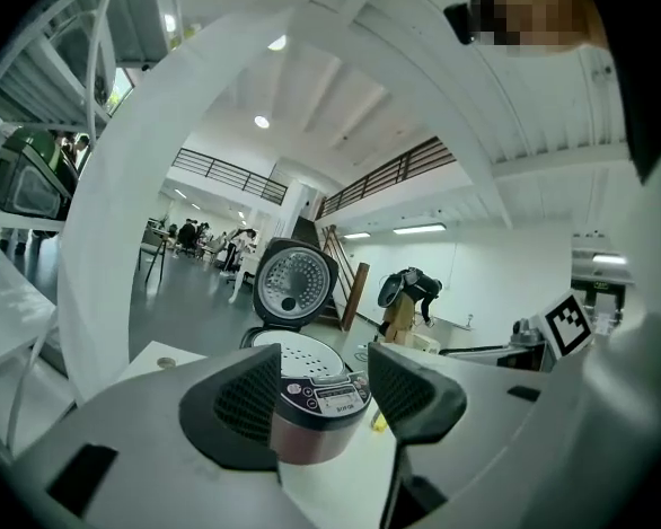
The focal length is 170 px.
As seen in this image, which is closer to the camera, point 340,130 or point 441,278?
point 441,278

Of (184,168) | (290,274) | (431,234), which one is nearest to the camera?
(290,274)

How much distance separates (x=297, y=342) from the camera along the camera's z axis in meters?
0.488

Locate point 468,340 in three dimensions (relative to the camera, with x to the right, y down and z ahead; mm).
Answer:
(2058, 1124, 2006)

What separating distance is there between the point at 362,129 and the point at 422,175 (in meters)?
3.479

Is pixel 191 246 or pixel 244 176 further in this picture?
pixel 244 176

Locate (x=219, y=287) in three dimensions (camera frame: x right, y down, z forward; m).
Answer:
(-2.099, 0.431, 2.841)

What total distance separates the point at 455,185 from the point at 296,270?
235.8 cm

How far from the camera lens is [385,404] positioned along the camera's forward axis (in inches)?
2.75

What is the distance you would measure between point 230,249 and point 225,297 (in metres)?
1.804

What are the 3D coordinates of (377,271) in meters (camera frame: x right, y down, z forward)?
(1.228, 0.178, 4.361)

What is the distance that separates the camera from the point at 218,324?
5.559 feet

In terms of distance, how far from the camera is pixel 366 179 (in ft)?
13.721

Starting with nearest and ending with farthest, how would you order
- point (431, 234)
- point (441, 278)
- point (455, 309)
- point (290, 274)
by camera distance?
point (290, 274) < point (455, 309) < point (441, 278) < point (431, 234)

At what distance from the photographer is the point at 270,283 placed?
475mm

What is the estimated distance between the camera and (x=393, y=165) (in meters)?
3.323

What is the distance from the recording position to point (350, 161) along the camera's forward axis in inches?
236.41

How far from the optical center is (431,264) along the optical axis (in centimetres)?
314.0

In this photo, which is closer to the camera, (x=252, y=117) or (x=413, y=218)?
(x=413, y=218)

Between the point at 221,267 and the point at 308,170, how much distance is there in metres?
4.534

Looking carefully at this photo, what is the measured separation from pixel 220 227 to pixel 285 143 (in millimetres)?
3727

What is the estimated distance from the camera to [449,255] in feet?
9.381

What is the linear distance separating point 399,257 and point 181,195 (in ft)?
22.812
